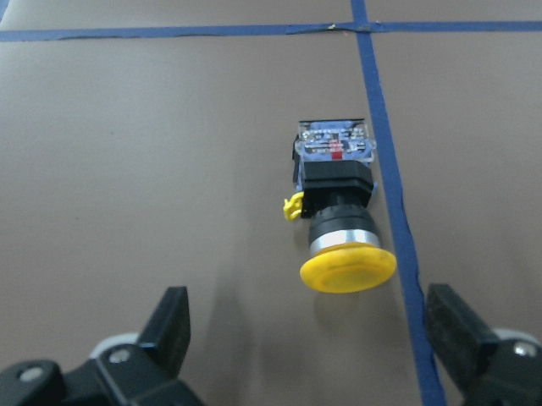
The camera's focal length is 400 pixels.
How long is the yellow cap seen at [352, 266], in centimetres? Answer in JSON.
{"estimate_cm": 3.8}
Find the distance between the yellow cap seen at [352, 266] and the camera. Use centimetres. Answer in JSON.
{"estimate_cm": 15.6}
